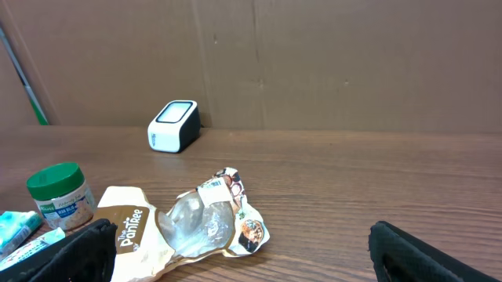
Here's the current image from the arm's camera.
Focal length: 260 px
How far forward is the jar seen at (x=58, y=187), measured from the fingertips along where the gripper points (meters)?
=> About 0.218 meters along the axis.
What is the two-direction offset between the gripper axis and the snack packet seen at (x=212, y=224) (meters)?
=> Move 0.045 meters left and 0.149 meters down.
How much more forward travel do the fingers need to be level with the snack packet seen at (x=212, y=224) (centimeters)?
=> Around 16.5 centimeters forward.
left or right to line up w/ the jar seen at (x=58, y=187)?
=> From what I can see, left.
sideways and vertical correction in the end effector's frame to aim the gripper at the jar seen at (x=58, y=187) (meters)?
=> Move the gripper 0.266 meters left and 0.135 meters down.
